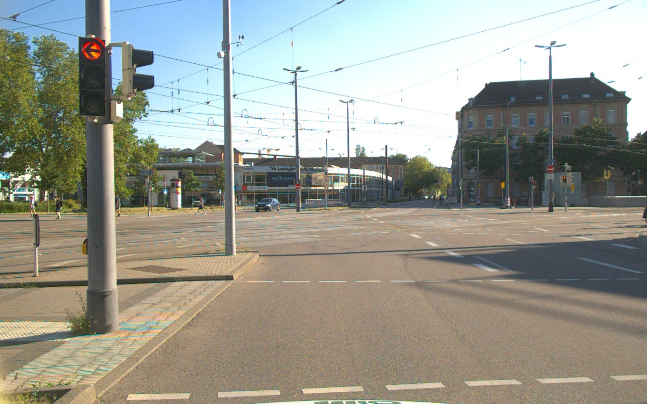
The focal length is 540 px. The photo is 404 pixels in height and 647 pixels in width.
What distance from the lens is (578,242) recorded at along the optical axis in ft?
63.3

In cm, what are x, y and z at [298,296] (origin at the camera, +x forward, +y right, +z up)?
(871, -49, -149)

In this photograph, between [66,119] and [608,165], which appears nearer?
[66,119]

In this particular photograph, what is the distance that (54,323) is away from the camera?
264 inches

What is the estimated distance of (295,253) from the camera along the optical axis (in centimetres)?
1544

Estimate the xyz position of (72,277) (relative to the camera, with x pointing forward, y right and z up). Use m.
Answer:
(10.16, -4.79, -1.41)

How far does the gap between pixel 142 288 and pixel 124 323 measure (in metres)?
2.82

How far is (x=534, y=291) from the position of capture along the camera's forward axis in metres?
9.49

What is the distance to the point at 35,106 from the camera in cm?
5767

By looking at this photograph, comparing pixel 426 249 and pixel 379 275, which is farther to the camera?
pixel 426 249

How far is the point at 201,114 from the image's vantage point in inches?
1018

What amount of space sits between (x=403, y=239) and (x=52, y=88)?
53142mm

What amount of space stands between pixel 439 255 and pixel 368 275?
15.3ft

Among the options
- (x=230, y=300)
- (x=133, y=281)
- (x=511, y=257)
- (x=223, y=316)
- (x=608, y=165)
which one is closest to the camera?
(x=223, y=316)

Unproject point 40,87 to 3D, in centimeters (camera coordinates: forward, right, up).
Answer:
(6636, -3518, 1297)

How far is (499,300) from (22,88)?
5718 cm

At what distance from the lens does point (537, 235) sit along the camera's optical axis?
22.6 meters

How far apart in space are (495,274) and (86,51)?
9.16 metres

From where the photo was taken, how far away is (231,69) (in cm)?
1358

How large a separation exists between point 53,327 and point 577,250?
15.2 metres

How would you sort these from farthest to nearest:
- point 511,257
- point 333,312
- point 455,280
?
1. point 511,257
2. point 455,280
3. point 333,312

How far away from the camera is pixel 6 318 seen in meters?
7.25

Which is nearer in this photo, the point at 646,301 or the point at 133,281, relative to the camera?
the point at 646,301
